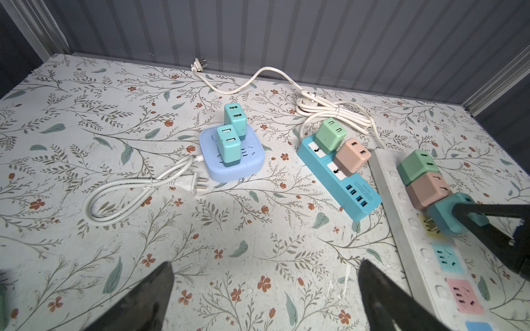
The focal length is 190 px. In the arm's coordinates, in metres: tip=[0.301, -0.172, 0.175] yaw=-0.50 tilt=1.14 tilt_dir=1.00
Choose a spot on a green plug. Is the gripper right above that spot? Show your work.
Green plug: pixel (330, 135)
Going straight down, the gripper lands at: (241, 301)
Gap right in the image ≈ 0.127 m
Gap up in the image ≈ 0.210 m
Image right, in the arm's axes = (cos(yaw), sin(yaw)) = (cos(-0.50), sin(-0.50)) = (0.878, -0.479)
Image up, in the arm's axes = (-sin(yaw), cos(yaw)) = (0.479, 0.878)
Move = gap right · image right + gap up · image up = 0.127 · (0.878, -0.479) + 0.210 · (0.479, 0.878) = (0.212, 0.124) m
Goal = tip + move = (0.301, -0.172) + (0.212, 0.124) = (0.513, -0.048) m
Distance to move = √(0.212² + 0.124²) = 0.246 m
Lined up (within 0.02 m)? 0.246 ≥ 0.02, so no
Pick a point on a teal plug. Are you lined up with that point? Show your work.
Teal plug: pixel (229, 143)
Going straight down, the gripper lands at: (241, 301)
Gap right in the image ≈ -0.033 m
Gap up in the image ≈ 0.163 m
Image right, in the arm's axes = (cos(yaw), sin(yaw)) = (cos(-0.50), sin(-0.50)) = (0.878, -0.479)
Image up, in the arm's axes = (-sin(yaw), cos(yaw)) = (0.479, 0.878)
Move = gap right · image right + gap up · image up = -0.033 · (0.878, -0.479) + 0.163 · (0.479, 0.878) = (0.049, 0.159) m
Goal = tip + move = (0.301, -0.172) + (0.049, 0.159) = (0.350, -0.013) m
Distance to move = √(0.049² + 0.159²) = 0.166 m
Lined up (within 0.02 m)? 0.166 ≥ 0.02, so no
